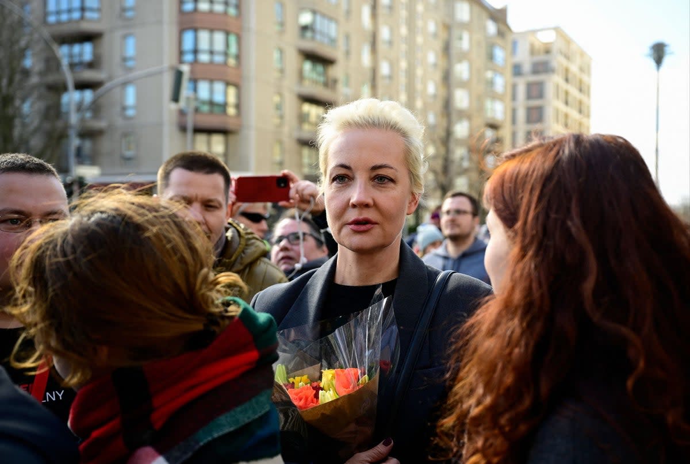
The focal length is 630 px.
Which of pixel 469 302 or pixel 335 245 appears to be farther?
pixel 335 245

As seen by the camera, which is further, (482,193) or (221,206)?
(221,206)

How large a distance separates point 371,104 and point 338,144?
0.77 feet

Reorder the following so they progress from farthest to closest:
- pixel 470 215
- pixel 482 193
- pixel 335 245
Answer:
pixel 470 215 → pixel 335 245 → pixel 482 193

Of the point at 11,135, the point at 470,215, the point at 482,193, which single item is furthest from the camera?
the point at 11,135

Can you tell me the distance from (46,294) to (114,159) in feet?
110

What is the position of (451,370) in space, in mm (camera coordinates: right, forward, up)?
(377, 2244, -493)

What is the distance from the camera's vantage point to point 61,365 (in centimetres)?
162

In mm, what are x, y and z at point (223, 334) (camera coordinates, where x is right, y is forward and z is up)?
(-301, 1571, -255)

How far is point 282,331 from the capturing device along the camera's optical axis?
219 cm

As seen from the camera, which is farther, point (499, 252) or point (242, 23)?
point (242, 23)

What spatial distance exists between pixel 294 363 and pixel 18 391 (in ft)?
2.97

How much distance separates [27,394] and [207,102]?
109 ft

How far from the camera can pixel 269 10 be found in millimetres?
34875

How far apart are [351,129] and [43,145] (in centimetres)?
2455

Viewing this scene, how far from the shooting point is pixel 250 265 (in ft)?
13.4

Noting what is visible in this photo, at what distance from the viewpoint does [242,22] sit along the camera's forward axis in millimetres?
33938

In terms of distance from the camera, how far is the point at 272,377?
1654 millimetres

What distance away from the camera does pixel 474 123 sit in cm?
5628

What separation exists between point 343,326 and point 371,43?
4349 centimetres

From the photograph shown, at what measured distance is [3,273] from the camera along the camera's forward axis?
247 cm

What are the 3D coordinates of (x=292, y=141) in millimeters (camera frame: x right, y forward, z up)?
(-3013, 36562, 5227)

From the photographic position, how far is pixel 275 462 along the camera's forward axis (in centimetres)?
158
